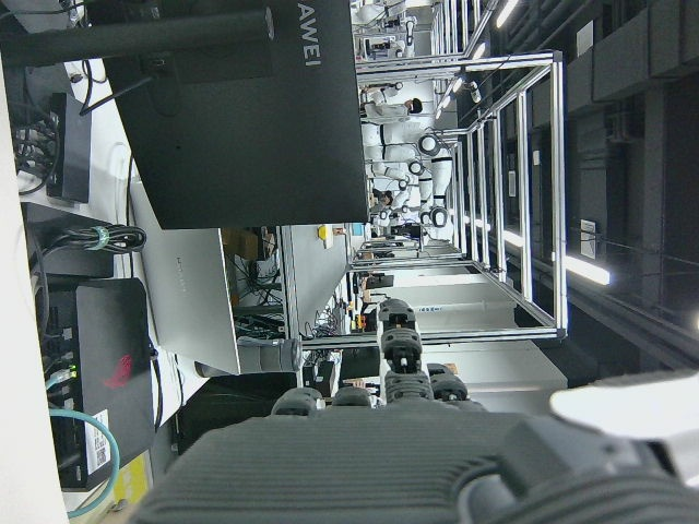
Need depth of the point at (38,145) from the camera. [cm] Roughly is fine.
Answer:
63 cm
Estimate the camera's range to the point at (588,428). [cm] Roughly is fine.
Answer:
8 cm
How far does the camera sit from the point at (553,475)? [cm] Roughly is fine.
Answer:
7 cm
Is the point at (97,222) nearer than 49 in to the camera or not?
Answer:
Yes
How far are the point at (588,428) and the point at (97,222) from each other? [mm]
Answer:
734 mm
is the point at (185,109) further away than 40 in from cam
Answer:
No
